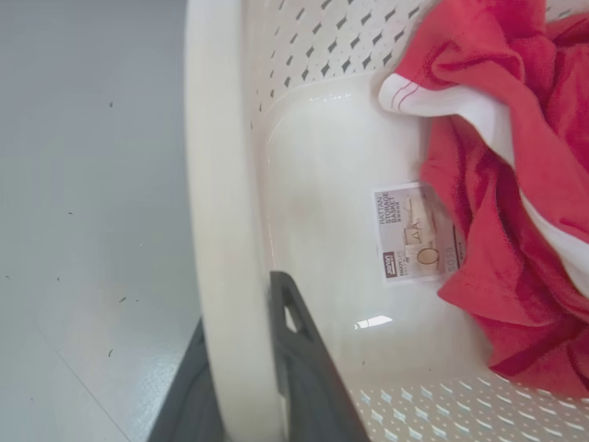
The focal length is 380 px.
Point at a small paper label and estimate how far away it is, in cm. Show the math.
Position in the image: (421, 243)
Endpoints: (415, 184), (424, 278)
Span in pixels = √((424 - 415)² + (278 - 184)²) = 94 px
True span ≈ 5.7 cm
Distance = focal length × true span / span in pixels = 380 × 5.7 / 94 = 23.0 cm
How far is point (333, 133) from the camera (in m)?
0.227
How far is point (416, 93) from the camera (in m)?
0.208
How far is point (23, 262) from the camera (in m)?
0.215
